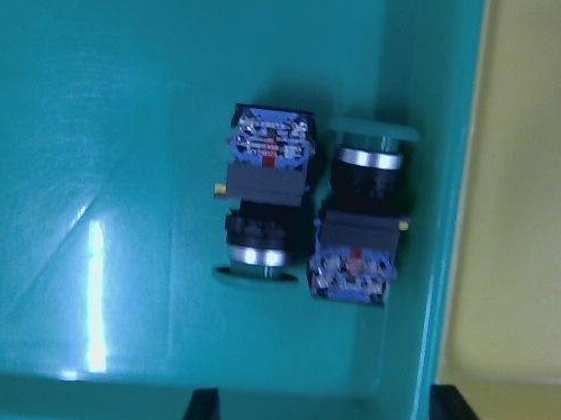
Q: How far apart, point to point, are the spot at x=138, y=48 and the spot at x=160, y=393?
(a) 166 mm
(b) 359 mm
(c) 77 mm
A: (a)
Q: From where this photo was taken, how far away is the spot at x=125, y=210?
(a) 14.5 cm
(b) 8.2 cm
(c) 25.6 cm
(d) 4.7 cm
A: (c)
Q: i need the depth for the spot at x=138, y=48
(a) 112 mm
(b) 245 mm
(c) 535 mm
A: (b)
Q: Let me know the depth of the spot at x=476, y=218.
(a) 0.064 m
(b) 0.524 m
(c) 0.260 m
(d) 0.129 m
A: (c)
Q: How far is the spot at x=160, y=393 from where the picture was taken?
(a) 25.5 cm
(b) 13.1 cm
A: (a)
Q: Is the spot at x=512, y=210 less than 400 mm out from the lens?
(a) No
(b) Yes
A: (b)
